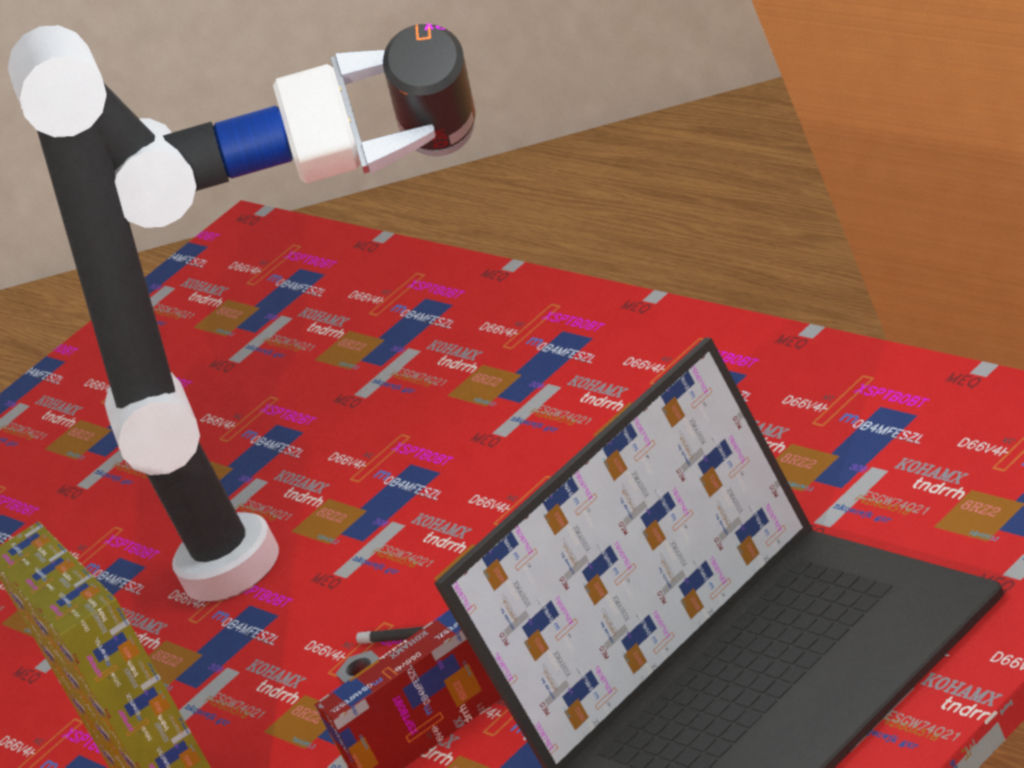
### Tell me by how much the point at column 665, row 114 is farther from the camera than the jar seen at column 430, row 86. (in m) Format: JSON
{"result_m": 2.79}

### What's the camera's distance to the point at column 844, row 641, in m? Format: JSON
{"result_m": 2.89}

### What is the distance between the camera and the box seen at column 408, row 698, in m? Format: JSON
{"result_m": 2.99}

